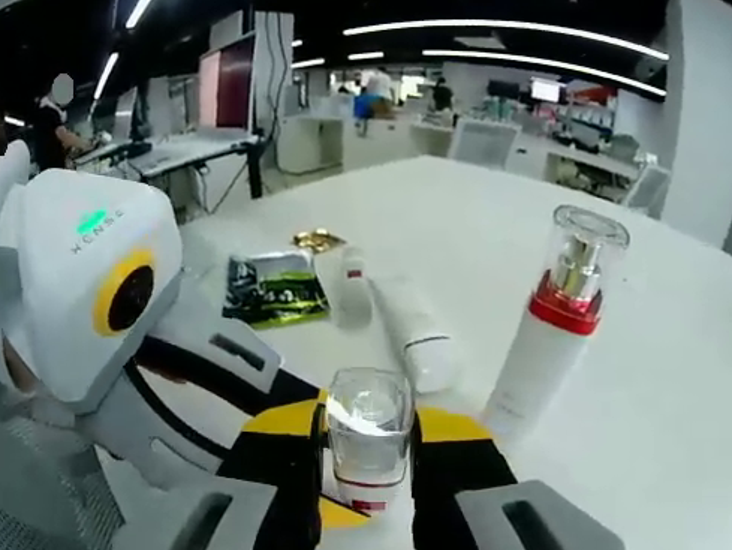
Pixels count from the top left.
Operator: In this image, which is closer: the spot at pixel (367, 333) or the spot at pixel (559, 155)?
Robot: It's the spot at pixel (367, 333).
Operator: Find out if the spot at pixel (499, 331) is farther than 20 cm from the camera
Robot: yes
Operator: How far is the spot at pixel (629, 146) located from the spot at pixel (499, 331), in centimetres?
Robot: Around 369 cm, point to point.
